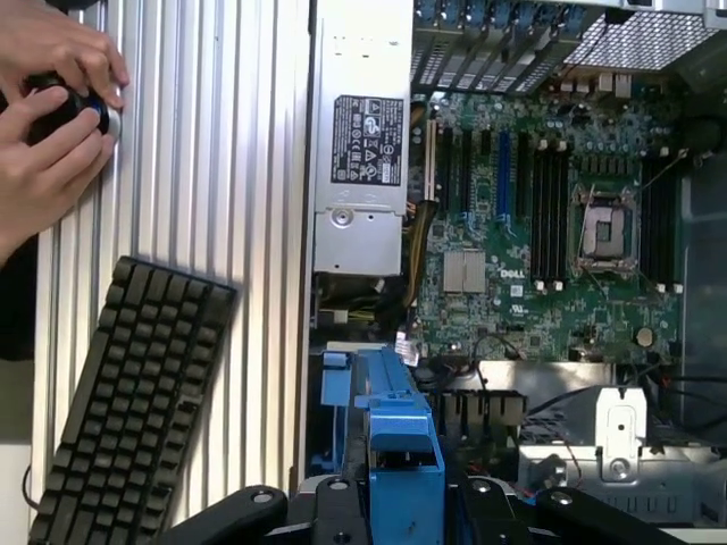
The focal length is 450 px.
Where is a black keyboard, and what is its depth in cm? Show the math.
Location: (125, 397)
Endpoints: (74, 398), (190, 434)
Size in pixels = √((190 - 74)² + (434 - 398)²) = 121 px
Physical size ≈ 11.8 cm
Distance = focal length × physical size / size in pixels = 450 × 11.8 / 121 = 43.9 cm
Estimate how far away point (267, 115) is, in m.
0.482
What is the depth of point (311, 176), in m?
0.316
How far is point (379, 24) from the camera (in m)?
0.322
